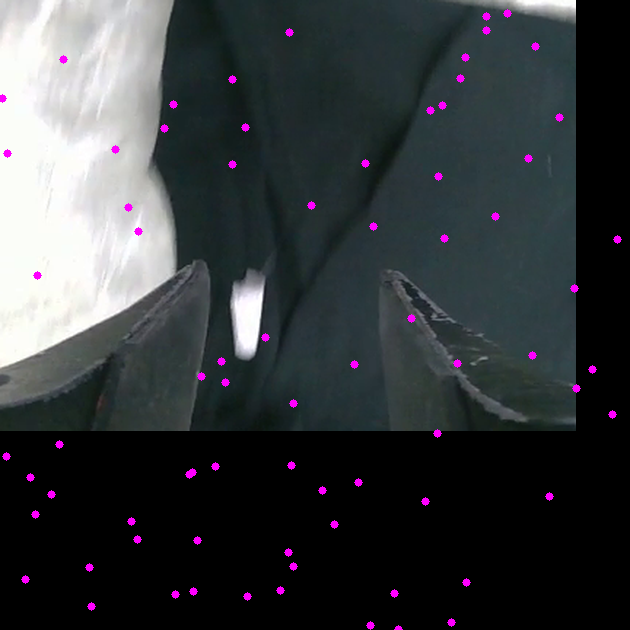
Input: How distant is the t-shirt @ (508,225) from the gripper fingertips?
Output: Something like 6.3 inches.
